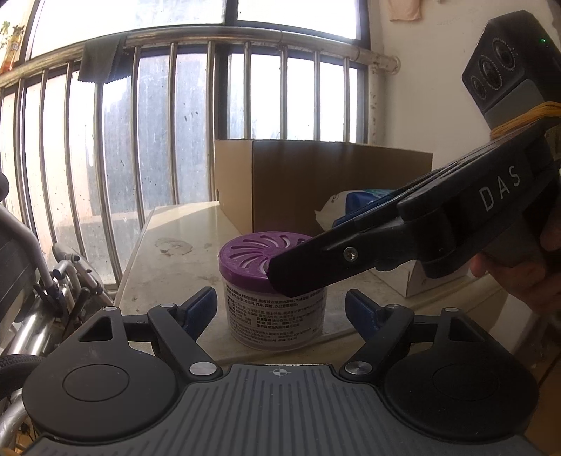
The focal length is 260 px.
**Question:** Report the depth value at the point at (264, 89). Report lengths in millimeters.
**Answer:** 788

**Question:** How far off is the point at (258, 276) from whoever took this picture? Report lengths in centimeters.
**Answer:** 10.5

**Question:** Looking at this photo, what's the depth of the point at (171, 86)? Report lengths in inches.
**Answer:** 25.1

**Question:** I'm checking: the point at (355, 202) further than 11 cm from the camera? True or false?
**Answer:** true

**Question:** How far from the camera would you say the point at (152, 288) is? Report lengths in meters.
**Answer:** 0.183

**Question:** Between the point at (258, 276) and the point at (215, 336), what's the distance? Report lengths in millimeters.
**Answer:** 66

